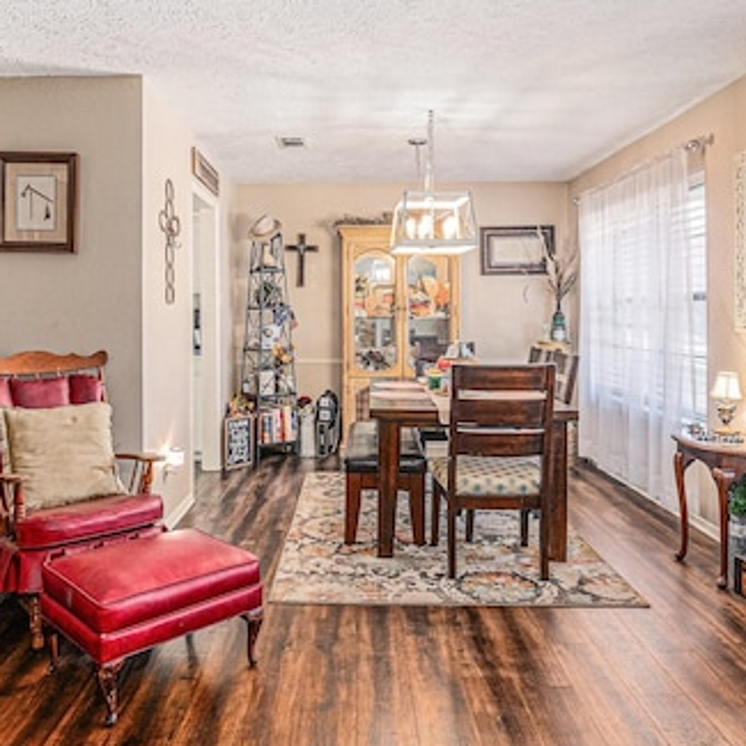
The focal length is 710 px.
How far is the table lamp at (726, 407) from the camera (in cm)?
347.3
